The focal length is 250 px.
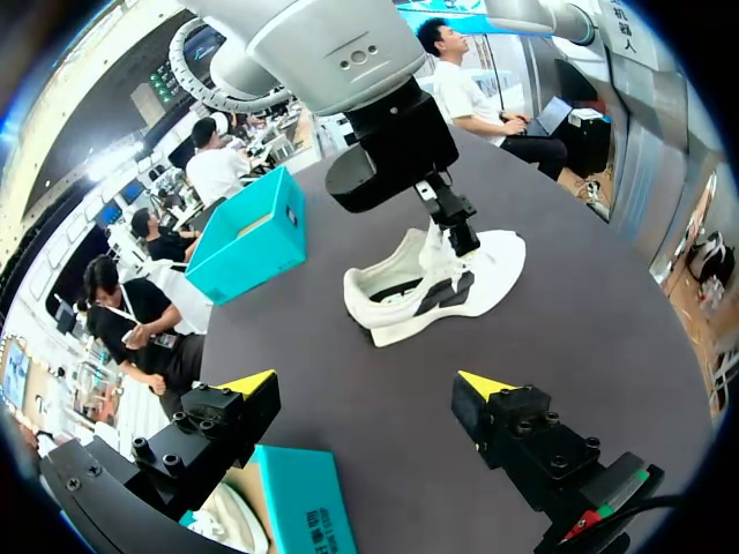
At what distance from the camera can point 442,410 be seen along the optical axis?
0.274 m

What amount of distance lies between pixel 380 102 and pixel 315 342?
372 millimetres

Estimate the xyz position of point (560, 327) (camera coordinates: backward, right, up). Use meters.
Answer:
(-0.268, 0.280, -0.064)

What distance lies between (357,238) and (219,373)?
438 mm

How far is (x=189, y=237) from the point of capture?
70.09 inches

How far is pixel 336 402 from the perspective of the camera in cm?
33.1

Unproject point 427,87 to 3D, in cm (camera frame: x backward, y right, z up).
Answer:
(-163.0, 54.8, 176.4)

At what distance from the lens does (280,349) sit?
42.8 cm

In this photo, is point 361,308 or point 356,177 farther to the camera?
point 361,308

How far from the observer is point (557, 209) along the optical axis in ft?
1.264

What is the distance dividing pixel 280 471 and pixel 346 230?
50.7 cm

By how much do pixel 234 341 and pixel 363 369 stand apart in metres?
0.325

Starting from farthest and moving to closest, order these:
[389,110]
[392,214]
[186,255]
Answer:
1. [186,255]
2. [392,214]
3. [389,110]

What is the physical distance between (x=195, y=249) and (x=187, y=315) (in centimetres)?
226.5

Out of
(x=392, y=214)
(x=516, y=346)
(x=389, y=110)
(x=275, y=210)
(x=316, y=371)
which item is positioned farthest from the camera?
(x=392, y=214)

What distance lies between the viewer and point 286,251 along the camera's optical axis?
0.524 metres

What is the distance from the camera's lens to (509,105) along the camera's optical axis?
130.5 centimetres

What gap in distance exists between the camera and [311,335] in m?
0.423

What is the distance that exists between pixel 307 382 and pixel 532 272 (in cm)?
41.1

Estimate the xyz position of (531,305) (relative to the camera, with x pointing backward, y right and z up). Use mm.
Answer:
(-307, 248, -34)

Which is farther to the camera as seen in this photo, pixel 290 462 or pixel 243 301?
pixel 243 301

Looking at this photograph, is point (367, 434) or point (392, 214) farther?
point (392, 214)

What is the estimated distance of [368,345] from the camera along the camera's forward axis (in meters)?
0.372
